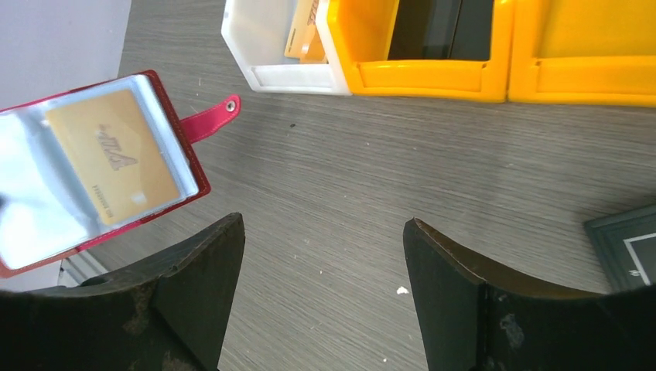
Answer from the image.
Name the object, the white bin at pixel (256, 18) or the red card holder at pixel (194, 127), that is farther from the gripper's fingertips.

the white bin

To put the tan credit card at pixel (99, 125) where the white bin at pixel (256, 18) is, should it go right or left in the photo?

right

Down or up in the picture: which way must the white bin at pixel (256, 18) go to end up at the tan credit card at pixel (99, 125)?

down

Hey, if I nudge the gripper 17 cm forward, are the fingertips going to end up past the tan credit card at pixel (99, 125)?

yes

